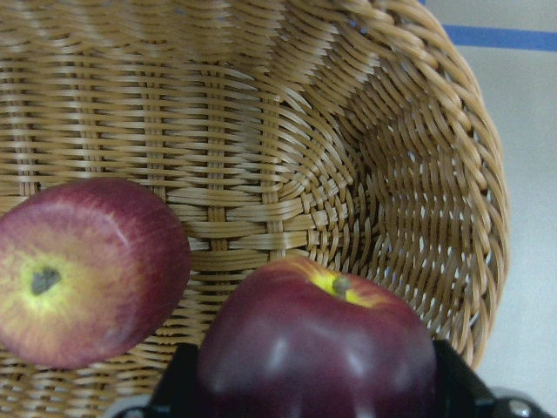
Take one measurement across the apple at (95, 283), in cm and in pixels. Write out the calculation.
Physical size ≈ 7.3 cm
Edges: (95, 178), (95, 360)
Size in pixels = 360 - 178 = 182 px
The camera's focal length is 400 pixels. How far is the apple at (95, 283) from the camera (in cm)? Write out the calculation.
Distance = focal length · physical size / size in pixels = 400 · 7.3 / 182 = 16.0 cm
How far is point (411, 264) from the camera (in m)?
0.205
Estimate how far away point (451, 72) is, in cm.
15.3
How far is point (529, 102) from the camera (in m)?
0.227
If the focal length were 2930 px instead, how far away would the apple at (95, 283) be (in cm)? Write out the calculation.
Distance = focal length · physical size / size in pixels = 2930 · 7.3 / 182 = 117.5 cm
